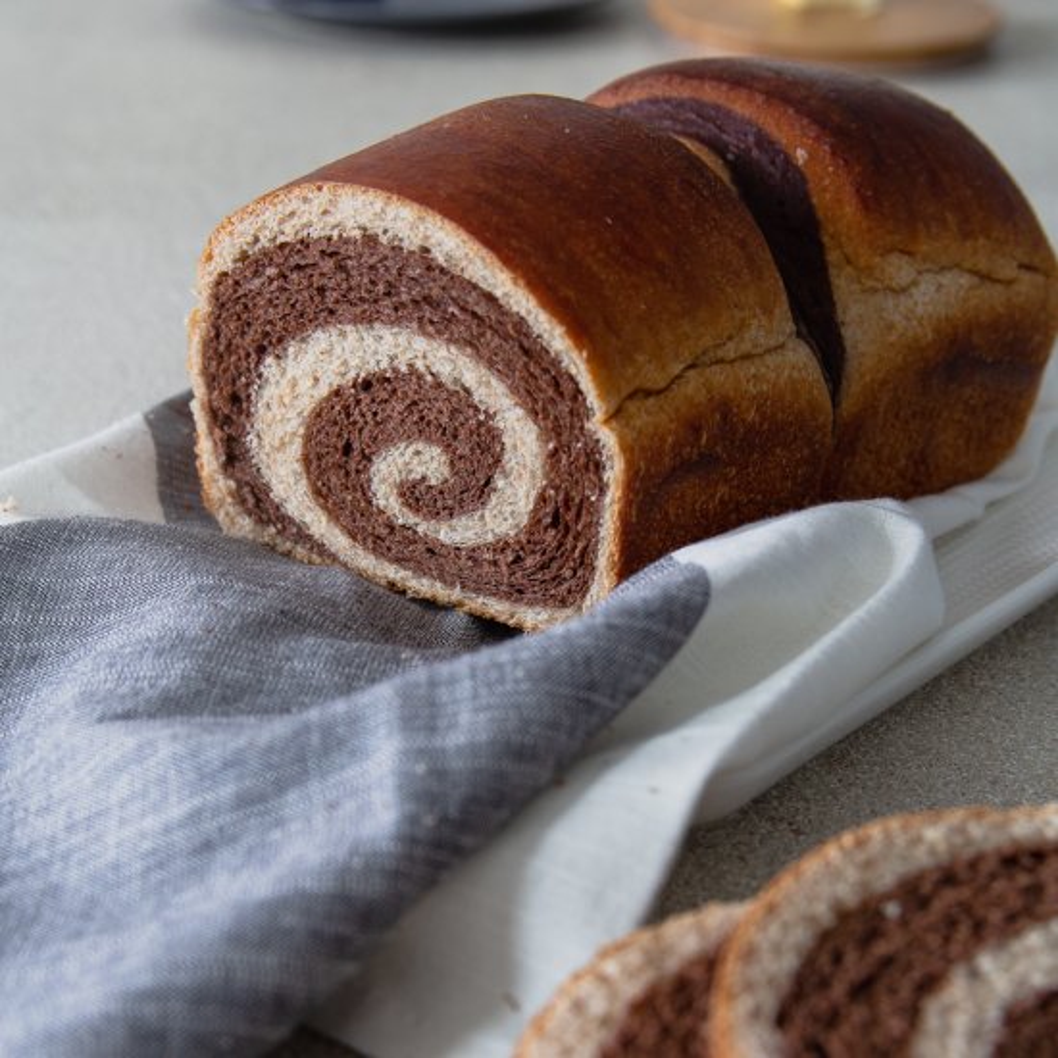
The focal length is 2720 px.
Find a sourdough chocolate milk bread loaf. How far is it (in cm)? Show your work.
Location: (503, 362)
Endpoints: (191, 368), (808, 356)
Apparent span = √((808 − 191)² + (368 − 356)²) = 617 px
Real span ≈ 15.0 cm
Depth = focal length × real span / apparent span = 2720 × 15.0 / 617 = 66.1 cm
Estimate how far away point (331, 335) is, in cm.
67.6
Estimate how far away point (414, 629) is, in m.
0.67
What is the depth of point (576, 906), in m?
0.55
